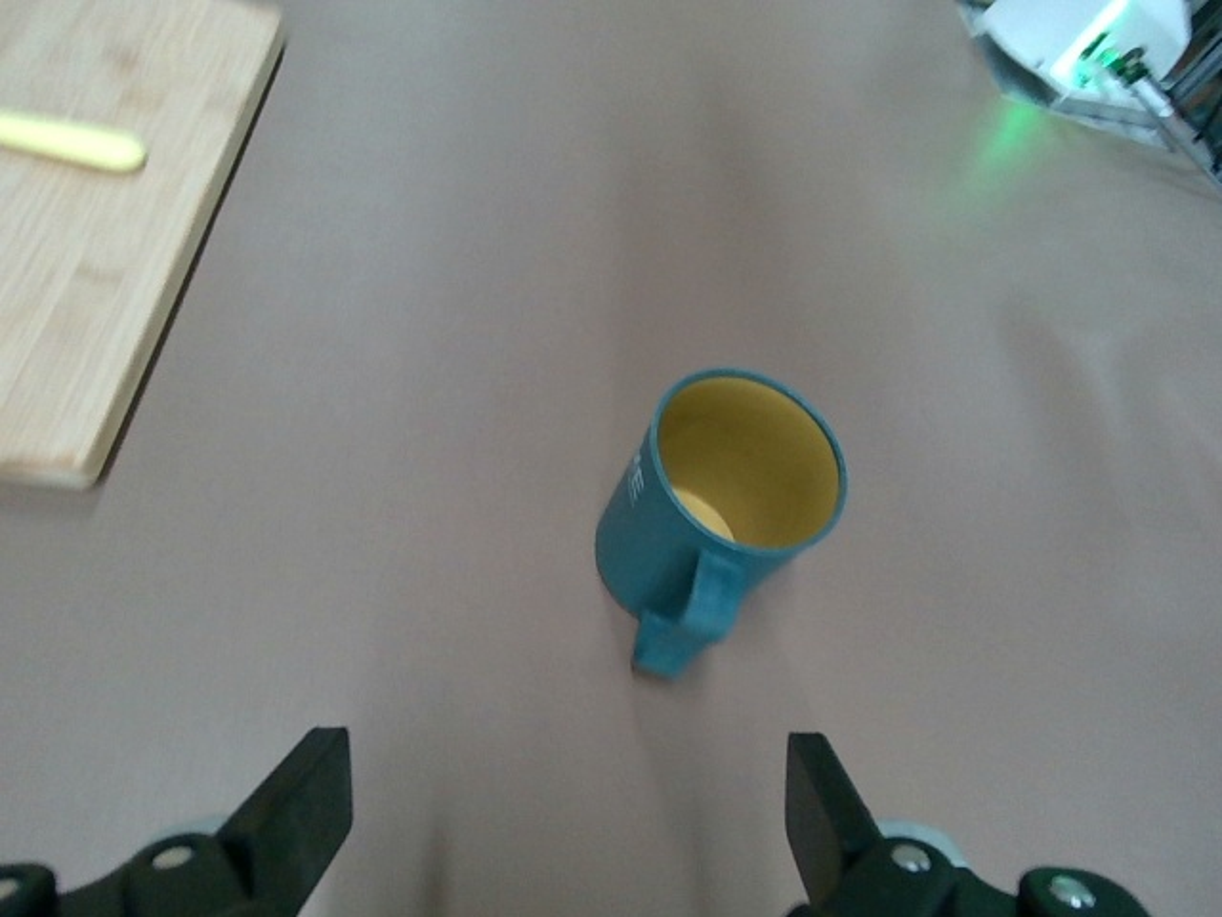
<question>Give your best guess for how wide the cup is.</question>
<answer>About 6.6 cm.</answer>
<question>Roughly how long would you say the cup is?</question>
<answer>About 11.9 cm.</answer>
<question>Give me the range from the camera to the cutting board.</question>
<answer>About 33.5 cm.</answer>
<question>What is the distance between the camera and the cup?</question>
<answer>About 34.5 cm.</answer>
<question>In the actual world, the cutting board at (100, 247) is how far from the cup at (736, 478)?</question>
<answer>About 31.0 cm.</answer>
